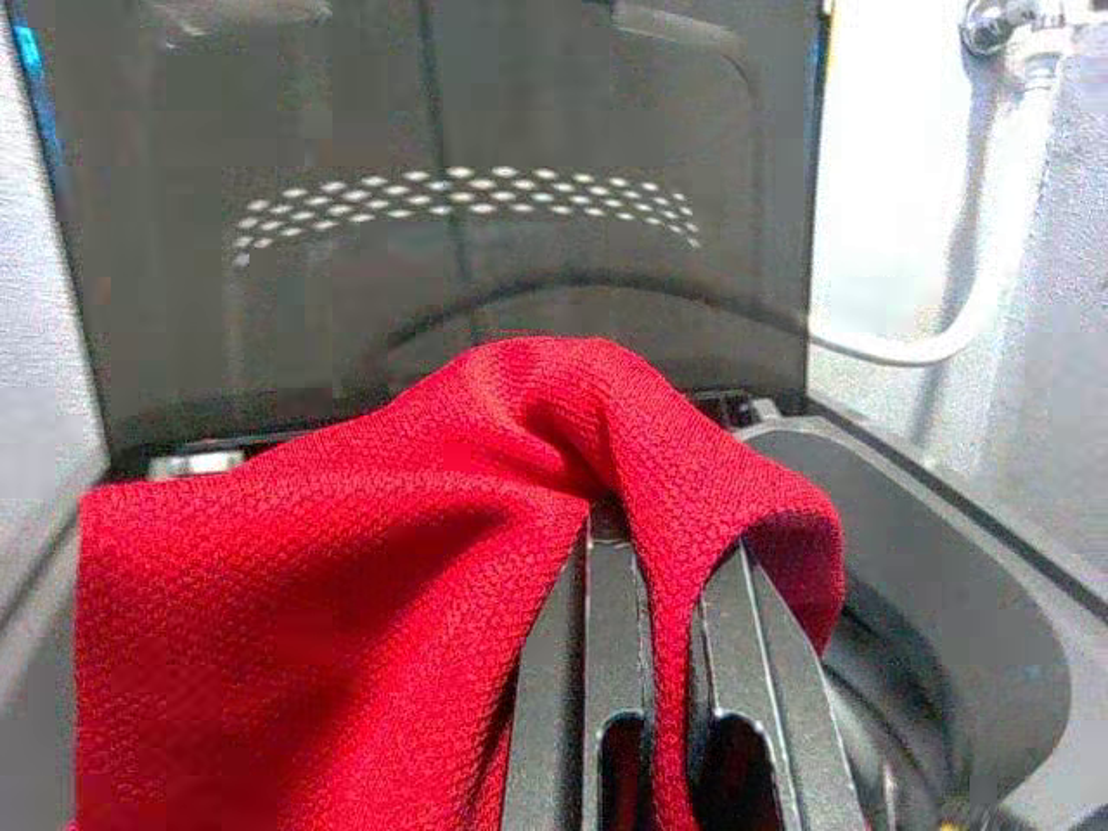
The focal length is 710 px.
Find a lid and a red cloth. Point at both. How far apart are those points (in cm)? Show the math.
Lid: at (321, 198), depth: about 35.9 cm
Red cloth: at (305, 618), depth: about 9.5 cm
Gap in the image plane: about 16.3 cm
Depth gap = 35.9 - 9.5 = 26.4 cm
Straight-line distance = sqrt(gap in the image plane^2 + depth gap^2) = sqrt(16.3^2 + 26.4^2) = 31.0 cm
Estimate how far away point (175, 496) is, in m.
0.091
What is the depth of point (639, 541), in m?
0.082
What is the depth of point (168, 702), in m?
0.094
